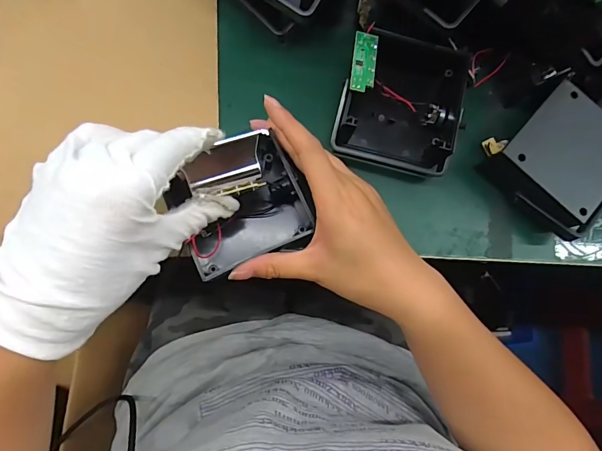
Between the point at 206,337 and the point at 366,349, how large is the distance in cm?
17.6

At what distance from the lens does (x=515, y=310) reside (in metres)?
1.024

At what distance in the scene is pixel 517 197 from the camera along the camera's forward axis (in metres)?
0.312

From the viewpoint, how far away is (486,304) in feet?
3.510

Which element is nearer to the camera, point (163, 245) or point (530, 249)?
point (163, 245)

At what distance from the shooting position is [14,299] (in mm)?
186

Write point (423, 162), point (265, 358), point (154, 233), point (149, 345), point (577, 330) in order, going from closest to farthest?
point (154, 233), point (423, 162), point (265, 358), point (149, 345), point (577, 330)

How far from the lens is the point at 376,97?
31.6 cm

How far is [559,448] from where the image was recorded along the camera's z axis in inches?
11.44

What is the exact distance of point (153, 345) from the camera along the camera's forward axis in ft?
1.505

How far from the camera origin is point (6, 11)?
12.25 inches

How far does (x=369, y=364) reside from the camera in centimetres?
41.7

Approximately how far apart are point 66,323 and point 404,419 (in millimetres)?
294

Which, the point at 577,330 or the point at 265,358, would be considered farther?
the point at 577,330

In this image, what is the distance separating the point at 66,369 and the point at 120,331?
0.229ft

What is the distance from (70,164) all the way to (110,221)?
0.038 meters

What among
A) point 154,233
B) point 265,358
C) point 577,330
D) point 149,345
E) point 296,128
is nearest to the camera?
point 154,233

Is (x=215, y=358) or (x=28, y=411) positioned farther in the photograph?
(x=215, y=358)

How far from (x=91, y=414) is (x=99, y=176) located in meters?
0.394

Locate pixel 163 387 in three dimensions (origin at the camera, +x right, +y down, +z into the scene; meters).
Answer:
(-0.142, 0.167, 0.405)

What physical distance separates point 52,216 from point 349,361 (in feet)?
1.054

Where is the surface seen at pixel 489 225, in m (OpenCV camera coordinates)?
(0.154, 0.000, 0.321)

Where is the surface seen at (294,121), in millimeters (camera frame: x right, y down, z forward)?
(-4, -66, 250)
